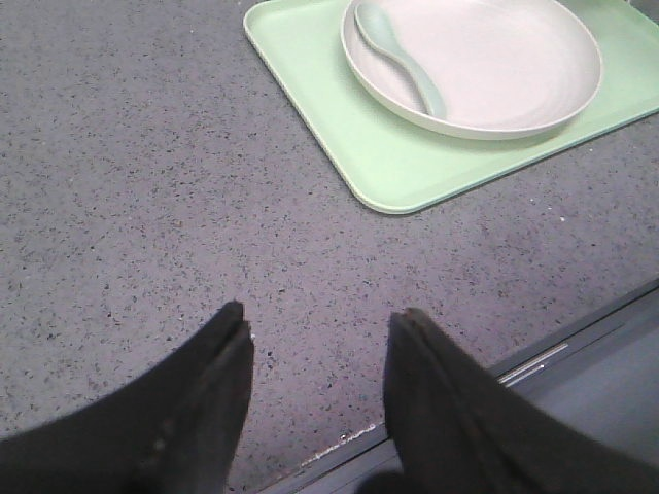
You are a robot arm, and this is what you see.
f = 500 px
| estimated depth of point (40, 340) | 29 centimetres |
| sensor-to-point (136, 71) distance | 43 centimetres |
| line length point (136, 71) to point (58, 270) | 19 centimetres |
